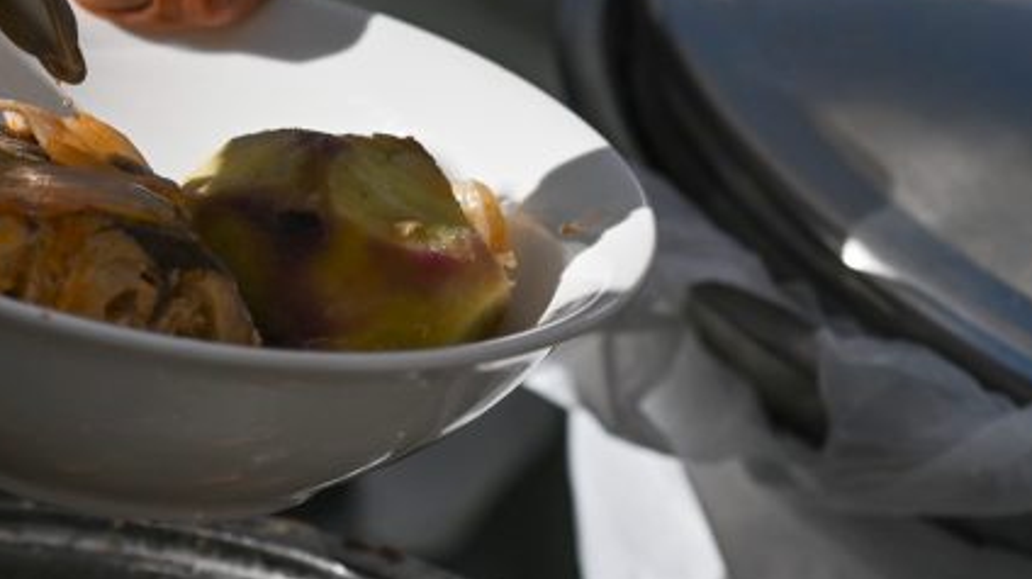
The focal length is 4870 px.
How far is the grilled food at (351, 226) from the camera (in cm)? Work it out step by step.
Edge pixels: (201, 239), (511, 239)
Real size ≈ 5.6 cm
Apparent size = 511 − 201 = 310 px
Depth = focal length × real size / apparent size = 4870 × 5.6 / 310 = 88.0 cm
